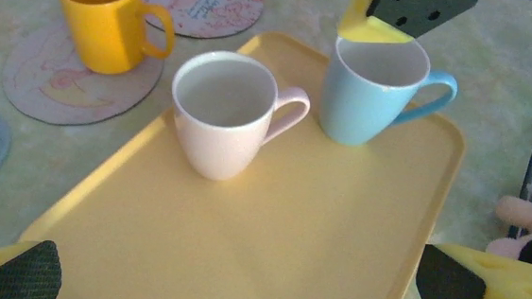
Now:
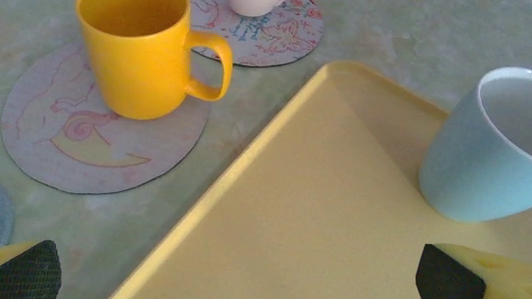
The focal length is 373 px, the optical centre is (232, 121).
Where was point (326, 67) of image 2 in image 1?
[258, 36]
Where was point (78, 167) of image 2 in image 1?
[60, 106]
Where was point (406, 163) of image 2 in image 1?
[313, 105]
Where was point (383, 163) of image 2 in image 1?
[294, 105]
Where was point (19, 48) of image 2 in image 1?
[17, 25]
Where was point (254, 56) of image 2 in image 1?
[203, 30]
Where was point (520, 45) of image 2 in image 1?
hidden
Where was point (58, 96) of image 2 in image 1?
[46, 58]
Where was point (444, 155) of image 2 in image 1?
[325, 90]
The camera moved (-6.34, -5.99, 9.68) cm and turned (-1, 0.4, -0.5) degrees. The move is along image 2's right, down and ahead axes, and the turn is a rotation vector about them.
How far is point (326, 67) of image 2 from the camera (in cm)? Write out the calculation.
Match in image 1: (258, 36)
Lens distortion: small
Without the rotation = (258, 36) rotated by (1, -0.4, 0.5) degrees = (256, 29)
Disparity in x = 256 - 326 = -70 px
Pixels from centre = 256 - 232 = 24 px
Depth = (focal length * move right - pixels from centre * move ahead) / disparity = (373 * (-6.34) - 24 * 9.68) / (-70) = (-2364.82 - 232.32) / (-70) = -2597.14 / (-70) = 37.1 cm
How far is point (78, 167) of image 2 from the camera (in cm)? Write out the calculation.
Match in image 1: (60, 106)
Lens distortion: small
Without the rotation = (60, 106) rotated by (1, -0.4, 0.5) degrees = (57, 98)
Disparity in y = 98 - 167 = -69 px
Pixels from centre = 98 - 121 = -23 px
Depth = (focal length * move down - pixels from centre * move ahead) / disparity = (373 * (-5.99) - (-23) * 9.68) / (-69) = (-2234.27 - (-222.64)) / (-69) = -2011.63 / (-69) = 29.2 cm
